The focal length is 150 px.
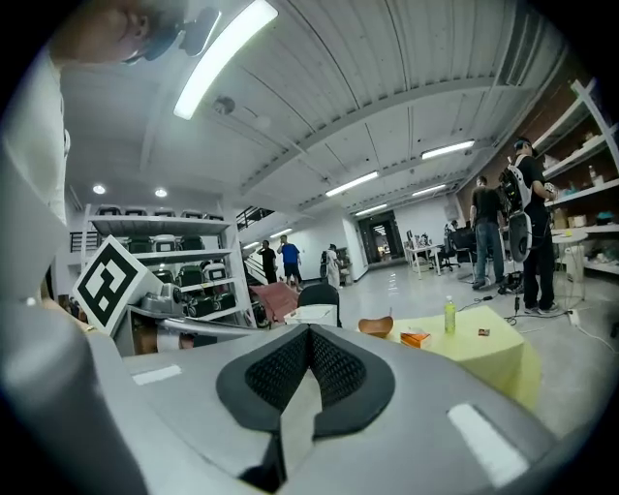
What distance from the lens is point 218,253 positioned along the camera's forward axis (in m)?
1.838

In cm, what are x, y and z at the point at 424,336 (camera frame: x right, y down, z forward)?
(59.3, 45.4, 56.1)

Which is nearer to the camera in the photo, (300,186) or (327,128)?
(327,128)

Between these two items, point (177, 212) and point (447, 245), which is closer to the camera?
point (177, 212)

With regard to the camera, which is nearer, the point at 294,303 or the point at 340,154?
the point at 294,303

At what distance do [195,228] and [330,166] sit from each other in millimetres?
2766

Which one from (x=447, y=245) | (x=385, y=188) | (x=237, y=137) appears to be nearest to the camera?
(x=237, y=137)

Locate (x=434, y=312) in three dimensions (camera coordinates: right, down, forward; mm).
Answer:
(1640, 840, 1469)

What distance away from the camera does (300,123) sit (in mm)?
1750

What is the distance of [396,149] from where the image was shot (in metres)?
2.484

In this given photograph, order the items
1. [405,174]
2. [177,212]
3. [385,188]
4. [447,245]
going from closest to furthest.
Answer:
[177,212] < [447,245] < [405,174] < [385,188]

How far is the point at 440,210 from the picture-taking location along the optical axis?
4.529 m

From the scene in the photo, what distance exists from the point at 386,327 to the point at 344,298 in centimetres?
259.0

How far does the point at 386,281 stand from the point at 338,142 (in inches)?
143.16

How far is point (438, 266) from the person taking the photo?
2.815 m

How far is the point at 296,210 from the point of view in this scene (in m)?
4.551

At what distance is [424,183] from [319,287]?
5447mm

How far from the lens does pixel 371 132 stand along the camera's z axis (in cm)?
201.9

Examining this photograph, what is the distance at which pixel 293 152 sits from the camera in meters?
2.125

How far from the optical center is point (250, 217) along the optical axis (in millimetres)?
6266

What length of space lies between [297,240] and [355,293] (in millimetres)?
3226

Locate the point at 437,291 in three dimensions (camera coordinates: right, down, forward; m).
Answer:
(2.266, 0.757, 2.040)

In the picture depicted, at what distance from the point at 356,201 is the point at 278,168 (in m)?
3.737
